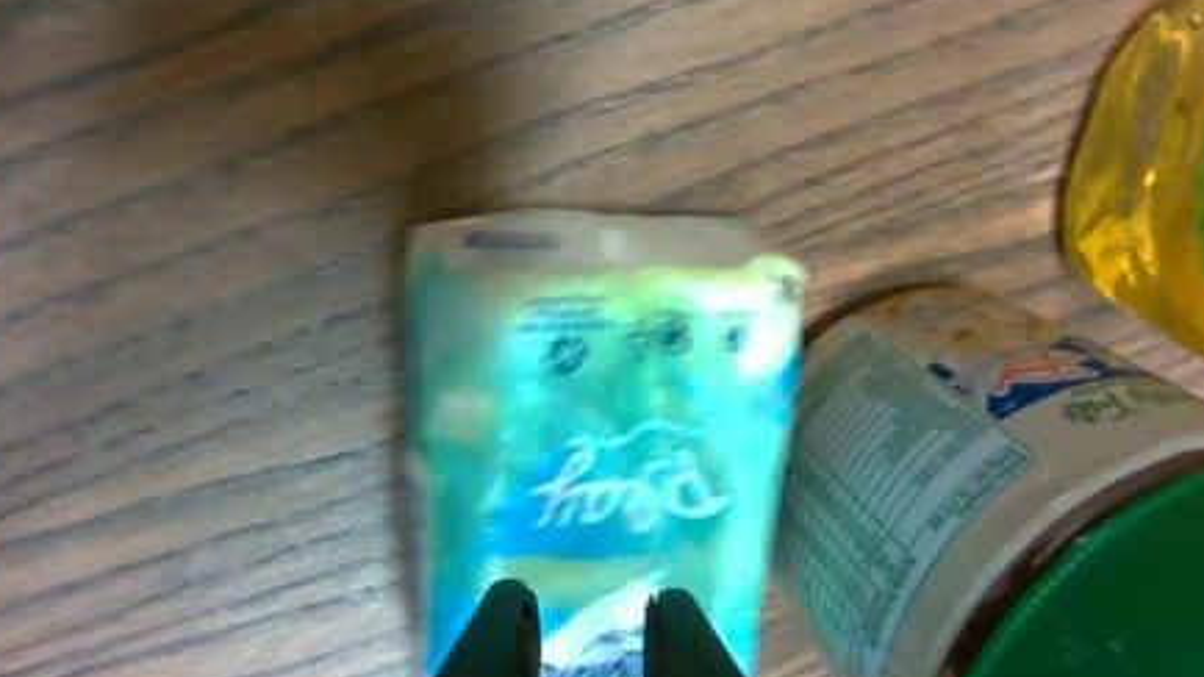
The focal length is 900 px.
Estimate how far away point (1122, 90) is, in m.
0.15
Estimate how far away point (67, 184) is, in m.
0.11
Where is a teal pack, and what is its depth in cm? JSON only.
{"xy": [600, 323], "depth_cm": 10.9}
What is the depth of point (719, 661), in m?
0.07
